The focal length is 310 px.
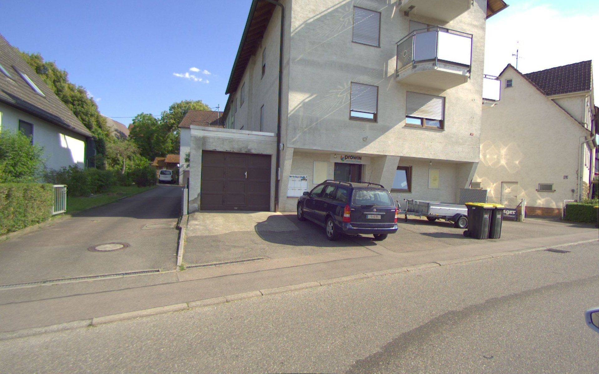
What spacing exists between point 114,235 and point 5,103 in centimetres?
946

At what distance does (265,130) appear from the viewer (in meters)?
14.2

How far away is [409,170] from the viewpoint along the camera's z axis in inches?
542

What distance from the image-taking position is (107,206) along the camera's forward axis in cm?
1282

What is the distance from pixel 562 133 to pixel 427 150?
13.8m

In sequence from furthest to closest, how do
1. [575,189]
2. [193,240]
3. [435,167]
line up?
[575,189] → [435,167] → [193,240]

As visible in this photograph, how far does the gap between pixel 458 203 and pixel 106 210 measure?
13507 mm

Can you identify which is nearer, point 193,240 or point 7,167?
point 193,240

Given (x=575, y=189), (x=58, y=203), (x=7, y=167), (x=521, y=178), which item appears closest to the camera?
(x=7, y=167)

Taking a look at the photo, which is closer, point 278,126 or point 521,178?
point 278,126

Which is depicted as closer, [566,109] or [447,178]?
[447,178]

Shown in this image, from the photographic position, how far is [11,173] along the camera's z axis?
31.8 feet

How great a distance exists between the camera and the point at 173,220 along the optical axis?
931cm

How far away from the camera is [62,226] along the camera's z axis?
26.4ft

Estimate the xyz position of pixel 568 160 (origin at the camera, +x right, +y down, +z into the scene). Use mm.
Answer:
(17109, -1801, 19694)

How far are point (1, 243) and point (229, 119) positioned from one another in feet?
73.4

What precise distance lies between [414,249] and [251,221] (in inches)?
188

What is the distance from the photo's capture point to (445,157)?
43.2 feet

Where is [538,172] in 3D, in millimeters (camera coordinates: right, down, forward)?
(15987, -1087, 20719)

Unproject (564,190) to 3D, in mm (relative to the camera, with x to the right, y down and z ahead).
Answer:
(16967, 56, 19822)

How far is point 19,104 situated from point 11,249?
9898 millimetres

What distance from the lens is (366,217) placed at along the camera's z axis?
754 centimetres

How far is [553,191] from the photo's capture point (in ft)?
66.3
